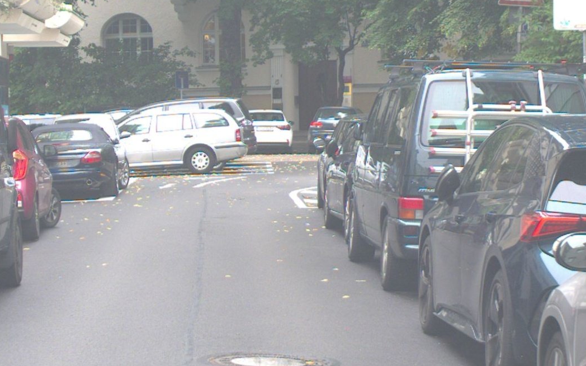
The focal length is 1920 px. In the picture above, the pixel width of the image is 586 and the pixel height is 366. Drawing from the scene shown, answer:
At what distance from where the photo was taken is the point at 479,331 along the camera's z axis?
11.6 metres

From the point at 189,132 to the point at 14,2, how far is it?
8.36 metres

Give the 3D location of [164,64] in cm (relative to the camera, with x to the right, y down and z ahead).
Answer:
(-435, -399, 6463)

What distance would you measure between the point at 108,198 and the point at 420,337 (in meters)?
19.0

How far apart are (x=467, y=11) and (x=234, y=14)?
1867 cm

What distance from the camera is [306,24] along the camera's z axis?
5999 cm

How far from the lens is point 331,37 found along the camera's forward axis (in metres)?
60.0

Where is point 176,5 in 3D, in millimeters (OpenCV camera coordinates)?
(-4412, -6707, 72542)

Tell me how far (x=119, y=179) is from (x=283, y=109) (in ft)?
89.3

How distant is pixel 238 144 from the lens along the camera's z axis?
139 feet

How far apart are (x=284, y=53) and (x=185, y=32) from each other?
14.3 feet

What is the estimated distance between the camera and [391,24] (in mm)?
57417

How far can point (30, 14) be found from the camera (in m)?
38.7

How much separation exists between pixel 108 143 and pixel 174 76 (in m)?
32.3

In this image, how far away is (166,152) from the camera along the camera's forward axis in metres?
42.4

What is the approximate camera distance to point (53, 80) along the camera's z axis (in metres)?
67.4

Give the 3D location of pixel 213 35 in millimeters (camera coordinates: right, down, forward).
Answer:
(-2986, -5512, 71900)

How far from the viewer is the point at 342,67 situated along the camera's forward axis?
62234 mm
